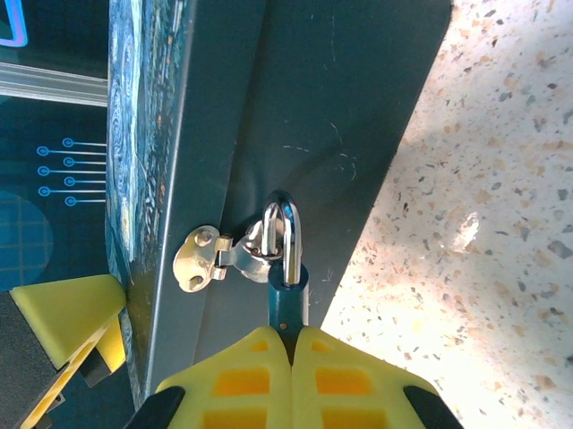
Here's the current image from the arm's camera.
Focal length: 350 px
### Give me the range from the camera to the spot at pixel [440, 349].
Approx. 10.7 centimeters.

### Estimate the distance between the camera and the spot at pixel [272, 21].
Approx. 7.4 centimeters.

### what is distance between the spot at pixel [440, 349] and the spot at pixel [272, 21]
Approx. 10.2 centimeters.

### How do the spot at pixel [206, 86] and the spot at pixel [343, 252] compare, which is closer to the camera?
The spot at pixel [206, 86].

